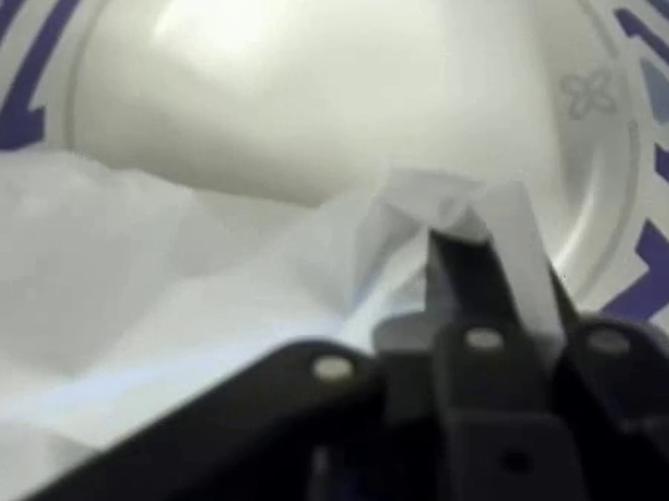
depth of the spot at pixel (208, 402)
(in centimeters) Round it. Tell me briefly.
The z-distance from the camera to the spot at pixel (208, 402) is 12 cm.

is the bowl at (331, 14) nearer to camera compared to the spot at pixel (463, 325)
No

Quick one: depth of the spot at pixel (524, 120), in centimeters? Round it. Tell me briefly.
The range from the camera to the spot at pixel (524, 120) is 18 cm.

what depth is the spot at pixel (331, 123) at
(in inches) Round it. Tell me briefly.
From the lens, the spot at pixel (331, 123) is about 7 in away.

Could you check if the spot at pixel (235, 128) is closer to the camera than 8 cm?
No

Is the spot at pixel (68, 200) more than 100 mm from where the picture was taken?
Yes

